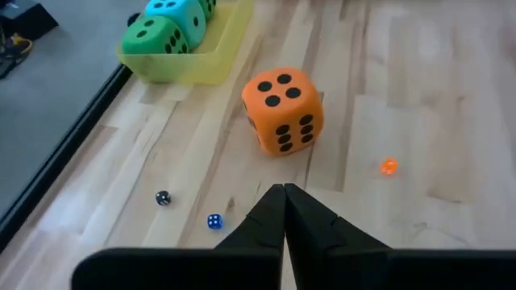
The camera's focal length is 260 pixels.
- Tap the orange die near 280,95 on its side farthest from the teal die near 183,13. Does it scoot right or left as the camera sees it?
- Left.
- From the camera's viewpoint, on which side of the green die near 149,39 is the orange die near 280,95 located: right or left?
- Right.
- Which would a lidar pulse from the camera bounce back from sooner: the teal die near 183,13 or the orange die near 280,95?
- The orange die.
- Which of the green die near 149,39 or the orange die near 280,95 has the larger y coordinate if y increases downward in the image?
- The orange die.
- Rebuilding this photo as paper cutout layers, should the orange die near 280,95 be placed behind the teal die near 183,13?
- No.
